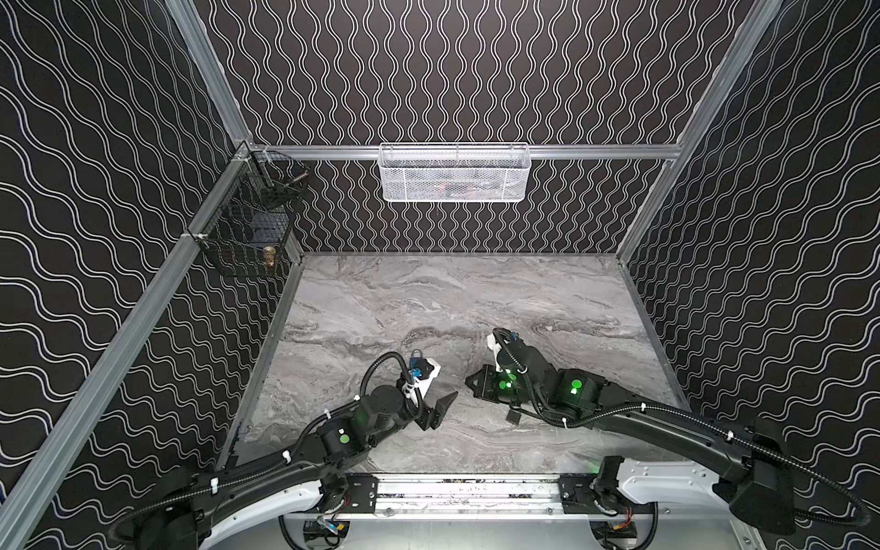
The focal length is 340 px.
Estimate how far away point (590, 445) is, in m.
0.828
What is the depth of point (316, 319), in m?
1.053
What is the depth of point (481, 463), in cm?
80.2
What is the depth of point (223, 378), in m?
0.859
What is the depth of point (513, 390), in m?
0.616
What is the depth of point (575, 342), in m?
1.007
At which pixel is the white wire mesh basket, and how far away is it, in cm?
(431, 167), 60.5 cm
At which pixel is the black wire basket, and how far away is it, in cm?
(256, 204), 101.2 cm
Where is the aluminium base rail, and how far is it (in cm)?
(474, 497), 76.9 cm
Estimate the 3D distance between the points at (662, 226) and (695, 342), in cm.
36.6
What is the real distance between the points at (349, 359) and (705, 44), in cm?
115.4
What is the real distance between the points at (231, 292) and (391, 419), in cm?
59.9
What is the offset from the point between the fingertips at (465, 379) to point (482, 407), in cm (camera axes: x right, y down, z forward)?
5.2, 10.8, 13.6
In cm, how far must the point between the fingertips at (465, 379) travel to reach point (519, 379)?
20.8
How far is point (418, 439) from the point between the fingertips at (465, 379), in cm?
22.2
